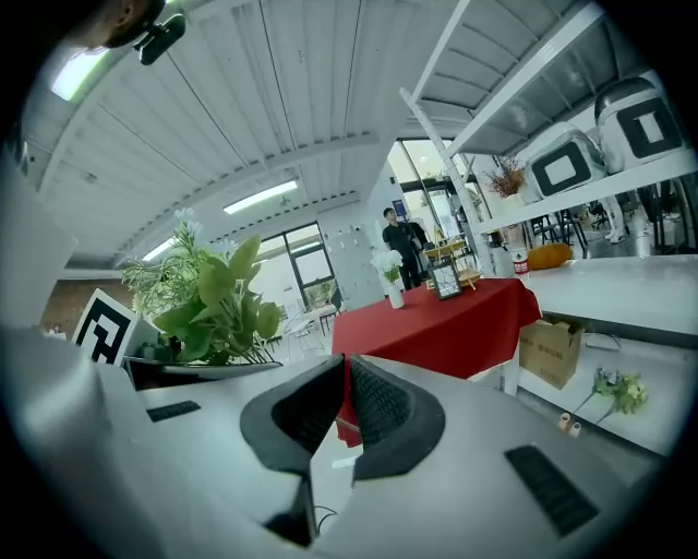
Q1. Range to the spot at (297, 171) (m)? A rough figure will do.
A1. 2.45 m

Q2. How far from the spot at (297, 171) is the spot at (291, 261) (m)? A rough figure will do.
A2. 2.03 m

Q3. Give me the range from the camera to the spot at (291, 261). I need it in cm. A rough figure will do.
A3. 382 cm

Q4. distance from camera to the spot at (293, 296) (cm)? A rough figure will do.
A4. 382 cm

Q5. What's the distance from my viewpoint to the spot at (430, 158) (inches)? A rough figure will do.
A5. 170 in

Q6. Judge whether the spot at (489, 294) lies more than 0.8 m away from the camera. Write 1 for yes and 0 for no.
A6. 0

